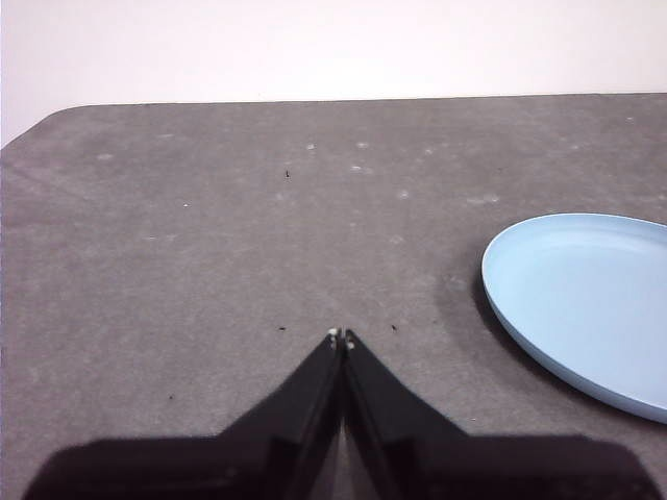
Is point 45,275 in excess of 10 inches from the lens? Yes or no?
yes
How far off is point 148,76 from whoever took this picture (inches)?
28.4 inches
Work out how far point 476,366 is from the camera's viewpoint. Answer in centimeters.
28.6 centimeters
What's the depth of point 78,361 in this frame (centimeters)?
28.6 centimeters
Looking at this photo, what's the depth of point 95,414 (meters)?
0.255 meters
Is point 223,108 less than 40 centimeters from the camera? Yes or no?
no
